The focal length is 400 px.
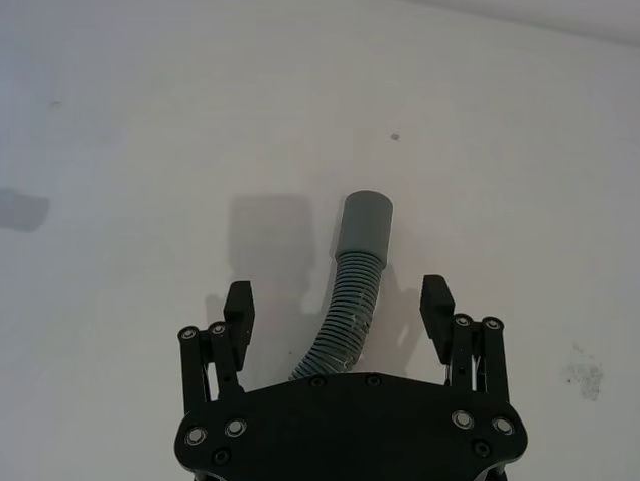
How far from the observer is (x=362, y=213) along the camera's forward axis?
0.675 feet

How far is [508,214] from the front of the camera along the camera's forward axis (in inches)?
9.31

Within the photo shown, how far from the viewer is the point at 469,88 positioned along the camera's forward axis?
0.900ft

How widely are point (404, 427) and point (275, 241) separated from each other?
145 mm

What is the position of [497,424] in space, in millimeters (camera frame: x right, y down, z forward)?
(47, 49, 104)

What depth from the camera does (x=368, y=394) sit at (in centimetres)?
11.1

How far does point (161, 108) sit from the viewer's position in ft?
0.900

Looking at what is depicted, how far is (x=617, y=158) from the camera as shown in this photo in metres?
0.252

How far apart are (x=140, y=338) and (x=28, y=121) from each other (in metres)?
0.192

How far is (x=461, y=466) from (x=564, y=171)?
0.719ft

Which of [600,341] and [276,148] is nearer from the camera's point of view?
[600,341]

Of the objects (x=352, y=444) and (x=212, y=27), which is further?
(x=212, y=27)

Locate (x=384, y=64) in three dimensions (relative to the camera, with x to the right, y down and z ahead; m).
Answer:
(0.046, -0.126, 0.282)

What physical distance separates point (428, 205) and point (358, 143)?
0.199 ft

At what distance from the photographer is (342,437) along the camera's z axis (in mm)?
100

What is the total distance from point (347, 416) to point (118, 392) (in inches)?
6.02

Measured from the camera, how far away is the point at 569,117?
0.871 feet

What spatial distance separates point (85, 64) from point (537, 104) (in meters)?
0.339

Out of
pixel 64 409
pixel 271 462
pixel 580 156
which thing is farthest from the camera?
pixel 580 156

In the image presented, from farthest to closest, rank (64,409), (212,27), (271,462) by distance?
(212,27) > (64,409) > (271,462)

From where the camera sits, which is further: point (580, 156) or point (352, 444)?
point (580, 156)

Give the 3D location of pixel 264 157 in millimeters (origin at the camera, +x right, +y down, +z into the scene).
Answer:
(-35, -53, 252)

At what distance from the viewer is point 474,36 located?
0.957 feet
